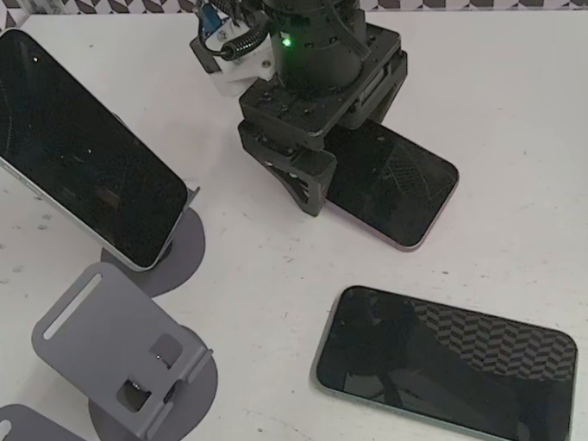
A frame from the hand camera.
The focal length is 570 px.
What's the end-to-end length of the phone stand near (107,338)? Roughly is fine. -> 11 cm.
